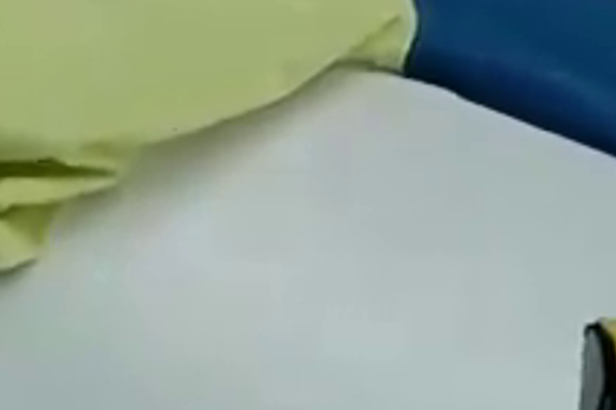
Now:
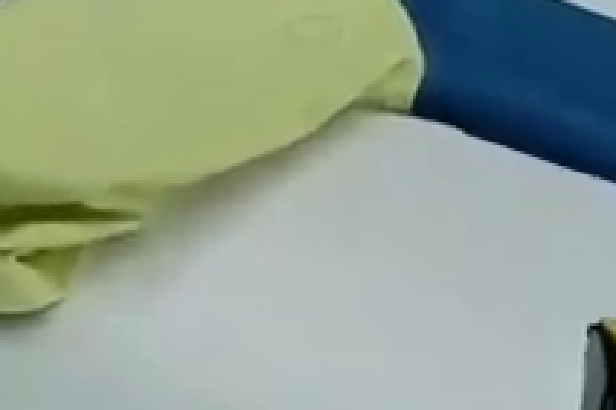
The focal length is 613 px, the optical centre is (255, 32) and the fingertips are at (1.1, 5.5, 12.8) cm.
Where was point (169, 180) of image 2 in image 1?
[145, 137]
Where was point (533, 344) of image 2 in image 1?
[518, 322]
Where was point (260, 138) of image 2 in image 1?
[242, 94]
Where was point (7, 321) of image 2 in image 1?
out of view
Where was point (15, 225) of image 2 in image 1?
out of view
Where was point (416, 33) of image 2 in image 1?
out of view
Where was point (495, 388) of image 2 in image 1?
[479, 365]
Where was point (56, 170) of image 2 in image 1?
[35, 125]
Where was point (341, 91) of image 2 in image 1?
[328, 47]
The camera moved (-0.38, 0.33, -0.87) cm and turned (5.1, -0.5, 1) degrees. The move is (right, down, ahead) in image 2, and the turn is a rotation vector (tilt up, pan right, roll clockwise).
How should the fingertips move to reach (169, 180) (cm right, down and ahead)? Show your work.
In image 1: (145, 137)
Lens distortion: too large to triangulate
Depth ~ 25.4 cm
Right of the camera ~ -3.7 cm
Down from the camera ~ 6.3 cm
Offset = (right, down, depth) - fingertips = (-3.7, 6.3, 25.4) - (1.1, 5.5, 12.8) = (-4.8, 0.8, 12.6) cm
If I closed now, would that point be between the fingertips? no
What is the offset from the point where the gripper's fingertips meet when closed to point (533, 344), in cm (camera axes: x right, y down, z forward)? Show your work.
In image 1: (518, 322)
Lens distortion: too large to triangulate
Depth ~ 17.9 cm
Right of the camera ~ 9.7 cm
Down from the camera ~ 11.0 cm
Offset = (right, down, depth) - fingertips = (9.7, 11.0, 17.9) - (1.1, 5.5, 12.8) = (8.6, 5.5, 5.1) cm
If I closed now, would that point be between the fingertips? no
